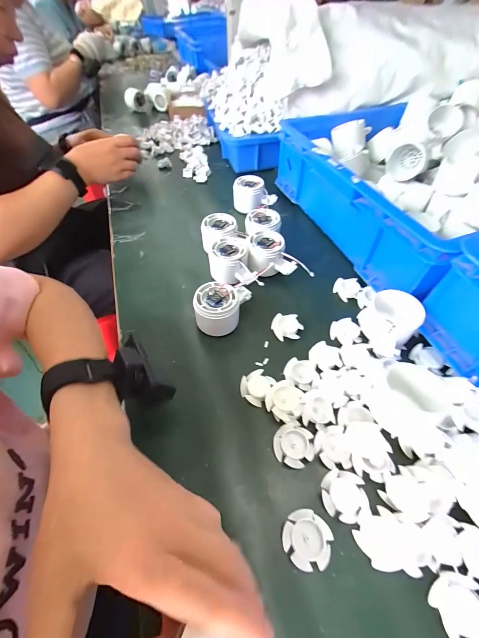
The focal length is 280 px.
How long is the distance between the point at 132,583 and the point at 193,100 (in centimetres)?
105.2

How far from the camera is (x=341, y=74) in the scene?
1.837ft

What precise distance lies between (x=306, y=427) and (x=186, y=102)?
95.5 cm

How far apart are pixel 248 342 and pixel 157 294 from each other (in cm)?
16.0

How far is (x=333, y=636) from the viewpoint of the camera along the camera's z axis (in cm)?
21.1

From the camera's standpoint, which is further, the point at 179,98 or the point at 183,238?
the point at 179,98

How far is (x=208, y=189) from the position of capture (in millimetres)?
615

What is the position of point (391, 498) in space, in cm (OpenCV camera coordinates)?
(14.0, 16.5, 25.7)

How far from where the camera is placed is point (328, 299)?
425 millimetres

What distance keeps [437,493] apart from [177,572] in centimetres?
24.1

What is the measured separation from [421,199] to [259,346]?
41.2cm

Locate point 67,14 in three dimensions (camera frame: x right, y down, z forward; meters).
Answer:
(-0.746, -1.321, 1.209)

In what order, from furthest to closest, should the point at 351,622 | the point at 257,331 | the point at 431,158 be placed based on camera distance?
the point at 431,158, the point at 257,331, the point at 351,622

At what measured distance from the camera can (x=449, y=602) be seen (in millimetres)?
217

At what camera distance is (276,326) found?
38.5 centimetres

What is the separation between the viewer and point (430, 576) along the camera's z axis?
8.85 inches

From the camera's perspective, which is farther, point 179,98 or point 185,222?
point 179,98

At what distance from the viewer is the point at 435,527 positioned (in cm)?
23.8

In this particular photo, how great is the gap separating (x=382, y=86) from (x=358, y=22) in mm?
130

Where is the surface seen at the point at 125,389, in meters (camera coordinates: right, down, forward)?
(-0.096, 0.059, 0.234)

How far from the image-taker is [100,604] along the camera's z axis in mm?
178

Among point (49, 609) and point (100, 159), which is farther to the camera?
point (100, 159)

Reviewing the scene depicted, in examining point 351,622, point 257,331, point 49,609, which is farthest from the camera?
point 257,331
